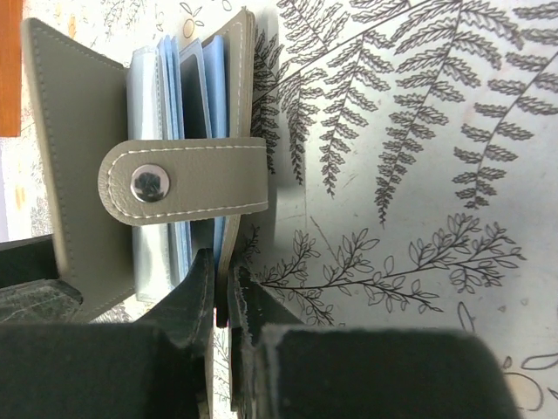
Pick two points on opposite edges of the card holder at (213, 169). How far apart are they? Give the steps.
True span ≈ 7.0 cm
Edges: (44, 171), (264, 148)
Span in pixels = sqrt((264 - 44)^2 + (171 - 148)^2) = 221 px
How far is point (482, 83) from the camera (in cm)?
8.1
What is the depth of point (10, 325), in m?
0.034
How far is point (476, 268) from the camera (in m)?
0.086
